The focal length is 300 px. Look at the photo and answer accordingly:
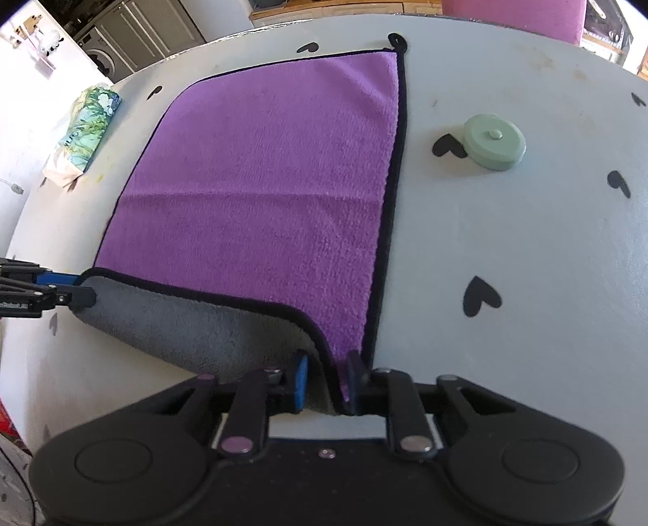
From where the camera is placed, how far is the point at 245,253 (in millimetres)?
214

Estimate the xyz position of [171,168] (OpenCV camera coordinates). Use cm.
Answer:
(-15.6, -9.9, 27.6)

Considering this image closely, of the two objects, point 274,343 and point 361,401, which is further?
point 274,343

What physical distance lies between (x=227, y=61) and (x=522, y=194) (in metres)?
0.40

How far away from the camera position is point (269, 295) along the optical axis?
0.648 ft

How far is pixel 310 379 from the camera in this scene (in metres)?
0.14

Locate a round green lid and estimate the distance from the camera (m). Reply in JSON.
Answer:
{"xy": [492, 140], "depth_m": 0.187}

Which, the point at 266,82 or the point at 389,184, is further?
the point at 266,82

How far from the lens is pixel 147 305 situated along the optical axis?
8.32 inches

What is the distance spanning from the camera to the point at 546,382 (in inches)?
5.40

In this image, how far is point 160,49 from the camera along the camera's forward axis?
1.82 m

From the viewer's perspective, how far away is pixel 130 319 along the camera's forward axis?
8.21 inches

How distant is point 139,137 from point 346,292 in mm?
356

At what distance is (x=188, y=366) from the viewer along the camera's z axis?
186 millimetres

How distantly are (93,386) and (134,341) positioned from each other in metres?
0.10

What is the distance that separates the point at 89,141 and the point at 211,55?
0.24m

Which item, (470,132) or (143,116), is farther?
(143,116)

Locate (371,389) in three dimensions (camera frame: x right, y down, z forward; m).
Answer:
(0.015, 0.040, 0.091)
